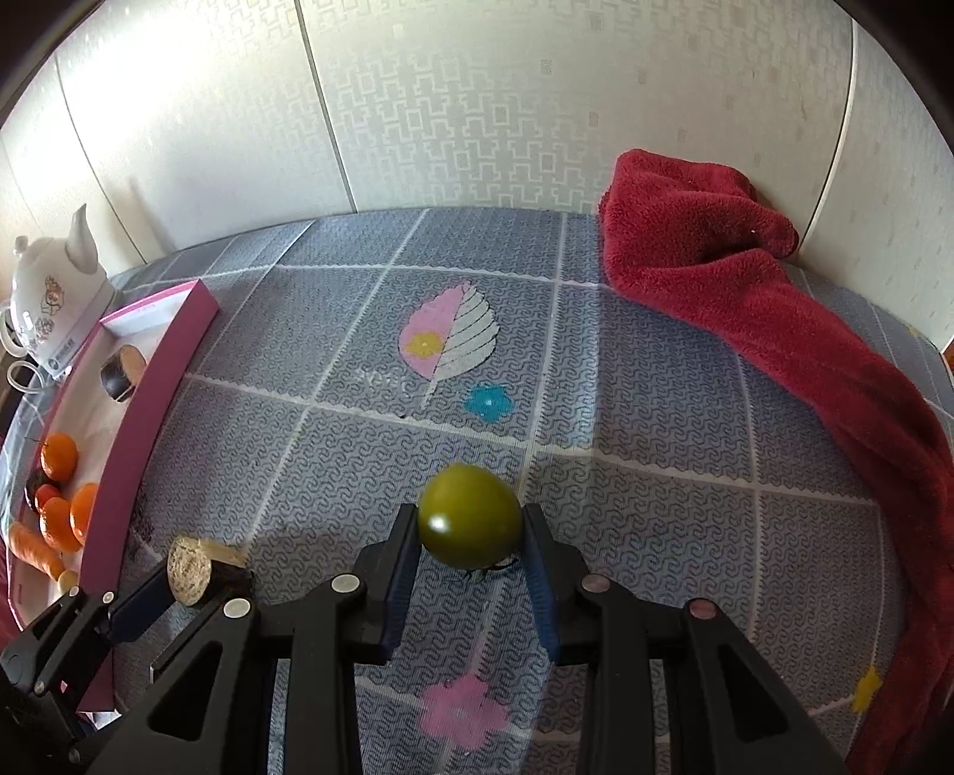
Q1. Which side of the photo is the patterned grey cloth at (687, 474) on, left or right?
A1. right

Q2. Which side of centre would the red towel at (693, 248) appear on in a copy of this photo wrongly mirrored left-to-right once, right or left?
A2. left

